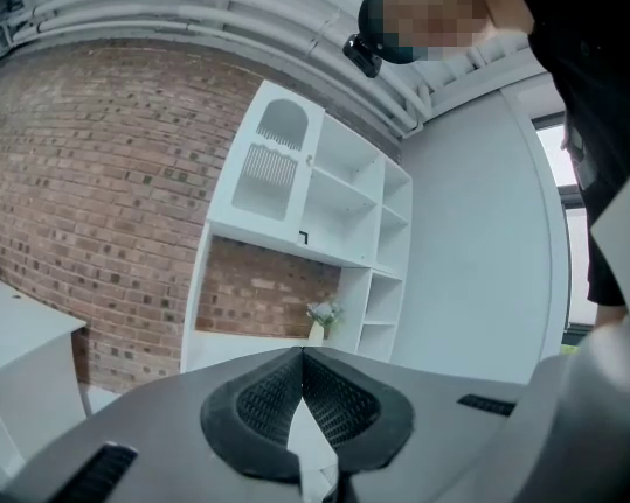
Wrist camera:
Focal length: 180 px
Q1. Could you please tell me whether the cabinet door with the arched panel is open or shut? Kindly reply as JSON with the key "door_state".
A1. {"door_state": "shut"}

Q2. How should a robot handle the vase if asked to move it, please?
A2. Grip it gently and keep it upright.

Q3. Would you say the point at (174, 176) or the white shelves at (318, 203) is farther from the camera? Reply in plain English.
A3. The white shelves at (318, 203) is further away.

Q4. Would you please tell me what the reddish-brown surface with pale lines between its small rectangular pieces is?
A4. A brick wall.

